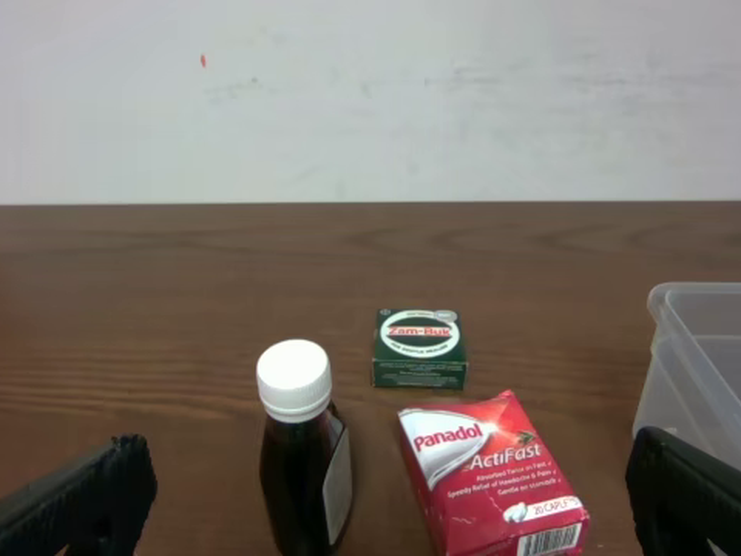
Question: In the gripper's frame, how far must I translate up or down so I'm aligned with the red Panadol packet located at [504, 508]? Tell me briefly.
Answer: Move 4.8 in down.

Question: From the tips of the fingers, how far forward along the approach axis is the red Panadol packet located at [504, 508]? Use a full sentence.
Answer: Projected onto the approach axis, the distance from the fingertips to the red Panadol packet located at [504, 508] comes to 3.5 in.

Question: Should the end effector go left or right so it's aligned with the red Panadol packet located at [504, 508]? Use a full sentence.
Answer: In this image, the red Panadol packet located at [504, 508] sits on the gripper's right.

